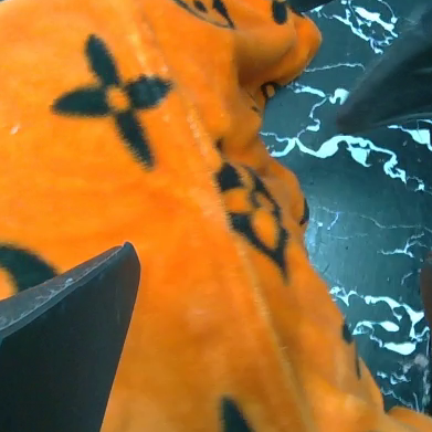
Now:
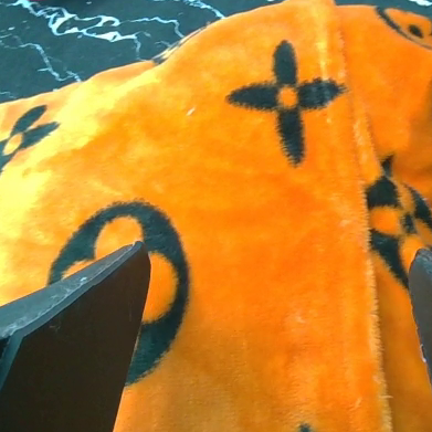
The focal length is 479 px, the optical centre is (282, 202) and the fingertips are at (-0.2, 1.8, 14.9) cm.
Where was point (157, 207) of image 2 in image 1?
[17, 244]
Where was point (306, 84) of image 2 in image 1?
[132, 83]
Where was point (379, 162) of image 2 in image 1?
[216, 149]
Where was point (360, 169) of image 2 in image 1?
[205, 160]
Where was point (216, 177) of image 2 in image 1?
[73, 198]
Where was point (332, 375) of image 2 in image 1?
[236, 348]
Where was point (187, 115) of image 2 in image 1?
[12, 134]
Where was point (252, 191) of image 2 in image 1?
[117, 205]
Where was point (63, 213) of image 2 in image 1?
out of view
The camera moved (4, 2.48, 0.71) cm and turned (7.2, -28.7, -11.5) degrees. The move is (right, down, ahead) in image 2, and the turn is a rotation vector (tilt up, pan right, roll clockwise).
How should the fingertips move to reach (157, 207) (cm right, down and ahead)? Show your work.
Match in image 1: (17, 244)
Lens distortion: small
Without the rotation = (17, 244) rotated by (-7.2, 28.7, 11.5) degrees = (269, 272)
Parallax in x = 269 - 157 = 112 px
Pixels from centre = 269 - 282 = -13 px
Depth = (focal length * move right - pixels from centre * move ahead) / parallax = (479 * 4 - (-13) * 0.71) / 112 = (1916 - (-9.23)) / 112 = 1925.23 / 112 = 17.2 cm
Right of the camera = (x - centre x) * depth / focal length = (157 - 282) * 17.2 / 479 = -4.5 cm
Down from the camera = (y - centre y) * depth / focal length = (207 - 202) * 17.2 / 479 = 0.2 cm
Offset = (right, down, depth) - fingertips = (-4.5, 0.2, 17.2) - (-0.2, 1.8, 14.9) = (-4.3, -1.6, 2.3) cm
Would closing now pinch that exact spot? no
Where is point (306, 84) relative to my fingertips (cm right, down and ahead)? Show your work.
Match in image 1: (132, 83)
Lens distortion: small
Without the rotation = (132, 83) rotated by (-7.2, 28.7, 11.5) degrees = (397, 145)
Parallax in x = 397 - 306 = 91 px
Pixels from centre = 397 - 282 = 115 px
Depth = (focal length * move right - pixels from centre * move ahead) / parallax = (479 * 4 - 115 * 0.71) / 91 = (1916 - 81.65) / 91 = 1834.35 / 91 = 20.2 cm
Right of the camera = (x - centre x) * depth / focal length = (306 - 282) * 20.2 / 479 = 1.0 cm
Down from the camera = (y - centre y) * depth / focal length = (84 - 202) * 20.2 / 479 = -5.0 cm
Offset = (right, down, depth) - fingertips = (1.0, -5.0, 20.2) - (-0.2, 1.8, 14.9) = (1.2, -6.8, 5.3) cm
Would closing now pinch that exact spot? no
